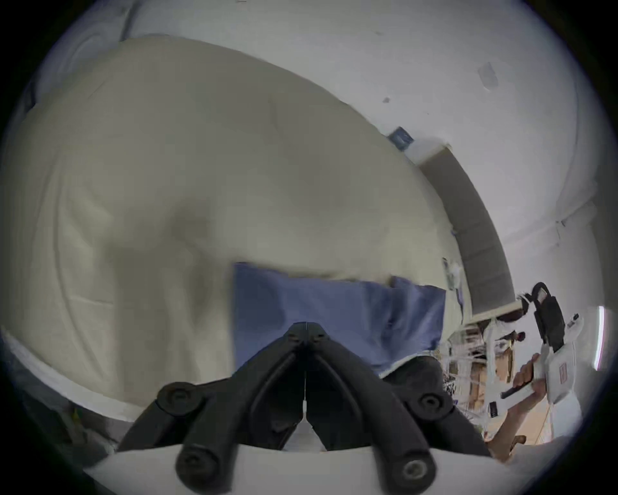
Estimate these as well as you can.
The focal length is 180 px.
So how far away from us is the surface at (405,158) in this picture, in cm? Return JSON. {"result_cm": 101.2}
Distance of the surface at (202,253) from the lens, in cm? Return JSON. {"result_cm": 16.5}
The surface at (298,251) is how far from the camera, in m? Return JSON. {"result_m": 0.237}
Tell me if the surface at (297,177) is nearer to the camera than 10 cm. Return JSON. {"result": false}
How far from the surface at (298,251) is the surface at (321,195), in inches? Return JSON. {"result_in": 4.8}
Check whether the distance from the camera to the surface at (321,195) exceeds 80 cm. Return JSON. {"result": false}
